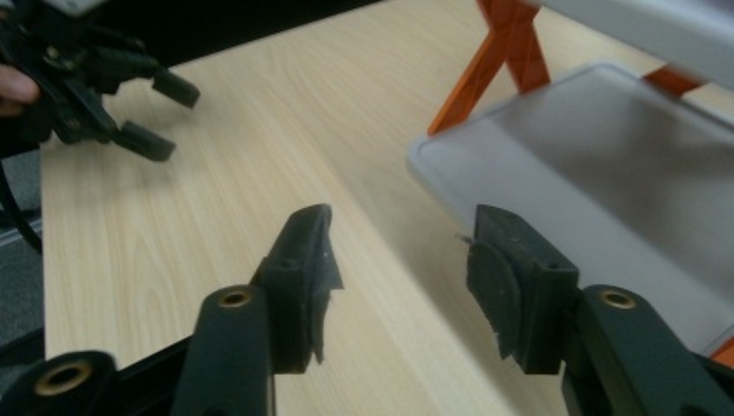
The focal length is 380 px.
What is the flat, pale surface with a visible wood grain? A wooden tabletop
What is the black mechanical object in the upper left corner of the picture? A robotic gripper
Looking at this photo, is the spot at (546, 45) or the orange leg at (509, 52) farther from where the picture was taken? spot at (546, 45)
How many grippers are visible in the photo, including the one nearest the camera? Two
